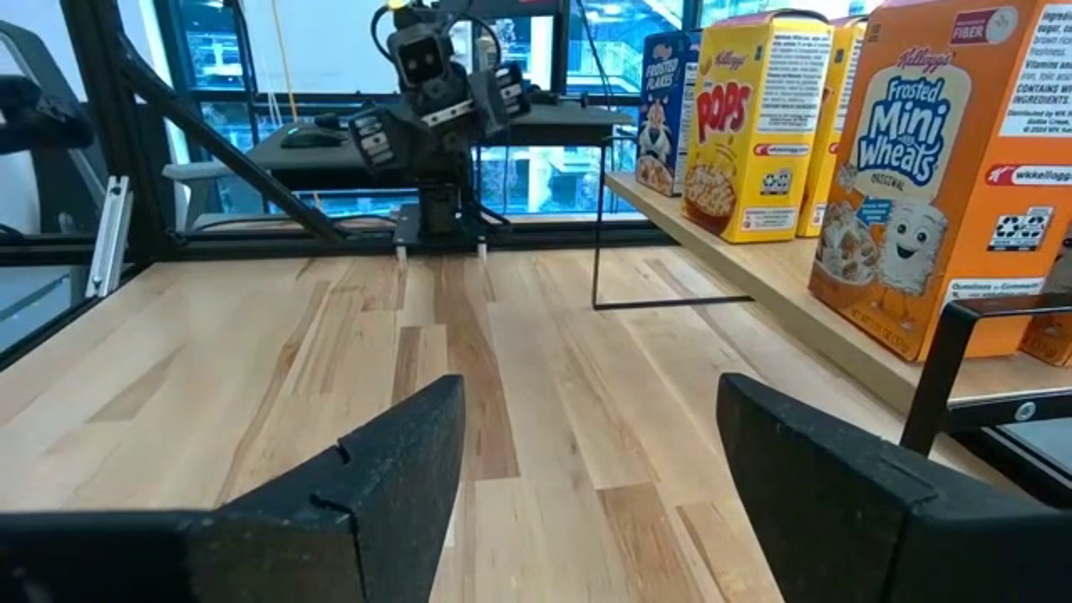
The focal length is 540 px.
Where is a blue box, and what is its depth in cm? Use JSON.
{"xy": [672, 49], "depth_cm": 42.7}
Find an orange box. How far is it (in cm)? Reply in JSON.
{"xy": [950, 191], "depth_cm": 17.9}
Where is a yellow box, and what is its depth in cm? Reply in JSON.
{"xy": [764, 51], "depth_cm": 28.2}
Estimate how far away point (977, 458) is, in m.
0.378
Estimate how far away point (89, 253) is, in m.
0.669
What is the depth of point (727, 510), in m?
0.328
